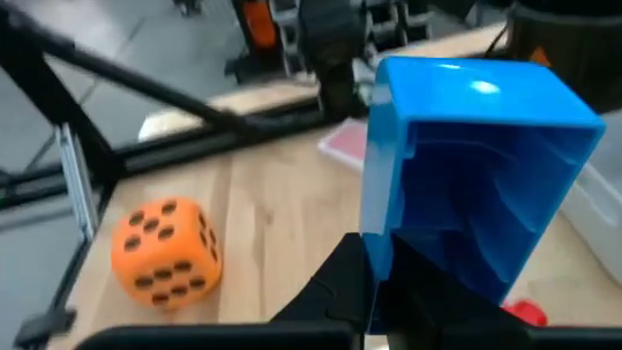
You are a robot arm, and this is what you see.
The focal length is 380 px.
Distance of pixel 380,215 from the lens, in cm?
7.9 cm
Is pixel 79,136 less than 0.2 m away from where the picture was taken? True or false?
False
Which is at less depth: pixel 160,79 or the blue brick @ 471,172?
The blue brick @ 471,172
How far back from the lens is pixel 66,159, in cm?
50.7 cm
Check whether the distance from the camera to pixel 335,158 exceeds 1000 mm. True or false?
False
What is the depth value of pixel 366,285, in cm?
7.5 cm
